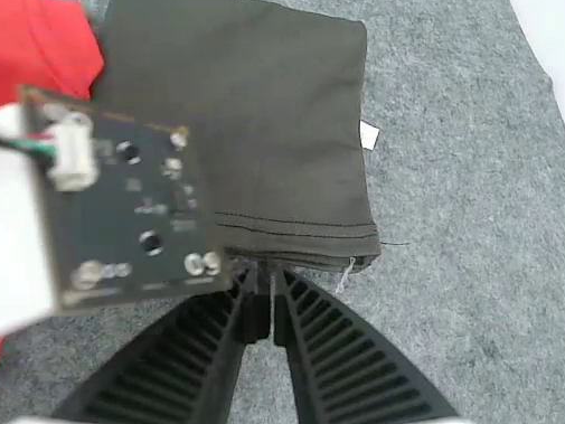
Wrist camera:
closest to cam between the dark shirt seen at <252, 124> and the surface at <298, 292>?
the surface at <298, 292>

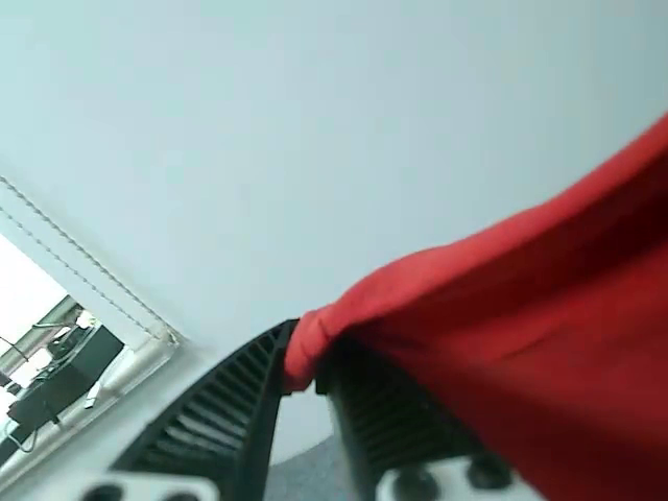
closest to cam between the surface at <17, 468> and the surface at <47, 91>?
the surface at <47, 91>

